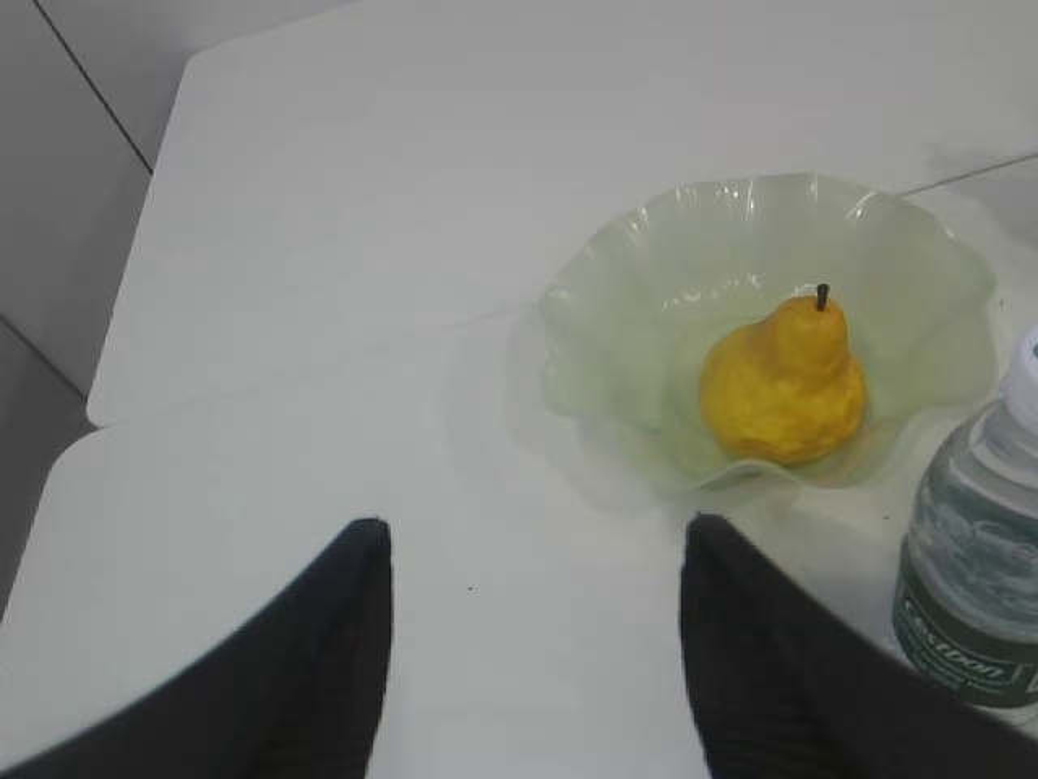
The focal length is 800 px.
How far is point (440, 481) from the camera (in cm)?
43.5
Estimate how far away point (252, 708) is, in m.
0.07
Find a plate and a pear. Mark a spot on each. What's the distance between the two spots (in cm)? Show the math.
Plate: pixel (617, 310), depth: about 45.7 cm
Pear: pixel (782, 382), depth: about 34.9 cm
Gap in the image plane: about 7.0 cm
Depth gap = 45.7 - 34.9 = 10.8 cm
Total distance = sqrt(gap in the image plane^2 + depth gap^2) = sqrt(7.0^2 + 10.8^2) = 12.9 cm
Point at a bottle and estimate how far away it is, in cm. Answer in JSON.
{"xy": [982, 554], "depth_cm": 23.1}
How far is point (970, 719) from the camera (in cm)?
7.0
